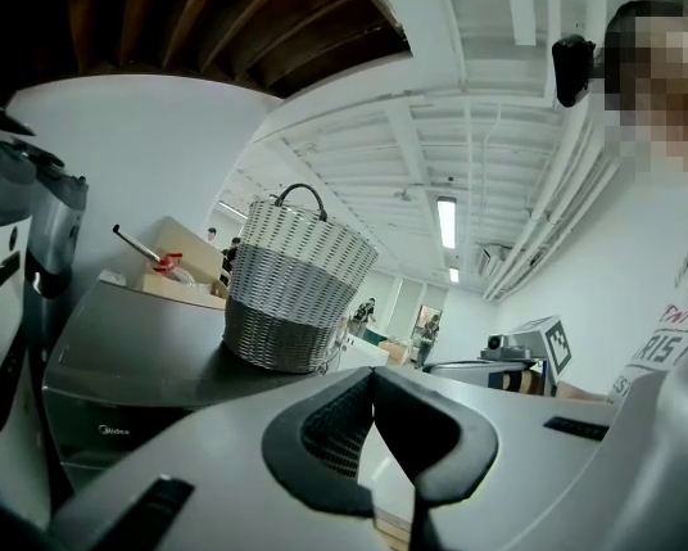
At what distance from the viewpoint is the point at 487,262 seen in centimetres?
277.9

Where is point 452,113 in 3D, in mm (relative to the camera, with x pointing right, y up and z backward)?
(785, 1239, -1067)

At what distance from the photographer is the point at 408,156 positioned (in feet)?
5.039

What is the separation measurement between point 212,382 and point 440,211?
218.9 centimetres

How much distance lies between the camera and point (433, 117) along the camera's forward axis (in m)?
1.181

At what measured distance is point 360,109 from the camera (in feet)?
3.800

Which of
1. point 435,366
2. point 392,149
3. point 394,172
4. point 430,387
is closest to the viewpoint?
point 430,387

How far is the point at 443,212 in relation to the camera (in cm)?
185.7

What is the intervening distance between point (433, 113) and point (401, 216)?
6.410ft

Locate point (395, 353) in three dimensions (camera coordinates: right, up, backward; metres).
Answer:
(1.150, -1.790, -4.115)

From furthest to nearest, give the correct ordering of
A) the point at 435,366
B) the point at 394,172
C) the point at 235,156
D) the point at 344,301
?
the point at 394,172, the point at 235,156, the point at 344,301, the point at 435,366

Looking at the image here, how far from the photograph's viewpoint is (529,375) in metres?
0.134

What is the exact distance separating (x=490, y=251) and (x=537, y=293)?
0.973 meters

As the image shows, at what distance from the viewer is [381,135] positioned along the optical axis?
5.269 feet

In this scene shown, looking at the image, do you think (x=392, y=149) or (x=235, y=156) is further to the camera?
(x=392, y=149)

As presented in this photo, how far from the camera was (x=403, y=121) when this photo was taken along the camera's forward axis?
1.235 metres

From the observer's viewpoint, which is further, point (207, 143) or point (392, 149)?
point (392, 149)

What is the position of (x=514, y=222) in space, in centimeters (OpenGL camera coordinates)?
(213.3, 67.7, -186.7)

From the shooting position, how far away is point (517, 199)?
1.501 metres

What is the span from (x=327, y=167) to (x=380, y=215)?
1287 millimetres

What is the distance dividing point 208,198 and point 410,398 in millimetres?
1816

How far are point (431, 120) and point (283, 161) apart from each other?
6.468 ft

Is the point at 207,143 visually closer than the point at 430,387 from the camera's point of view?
No
